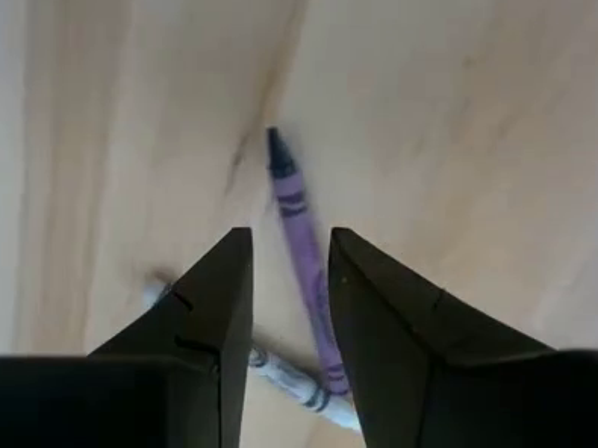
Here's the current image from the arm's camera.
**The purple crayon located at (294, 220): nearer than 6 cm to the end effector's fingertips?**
yep

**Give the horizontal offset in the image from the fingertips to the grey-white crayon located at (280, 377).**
0.1 cm left

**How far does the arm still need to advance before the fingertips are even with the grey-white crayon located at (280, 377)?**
3.5 cm

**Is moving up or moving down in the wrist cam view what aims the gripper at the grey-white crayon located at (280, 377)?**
down

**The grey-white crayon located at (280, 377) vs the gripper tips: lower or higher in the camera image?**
lower

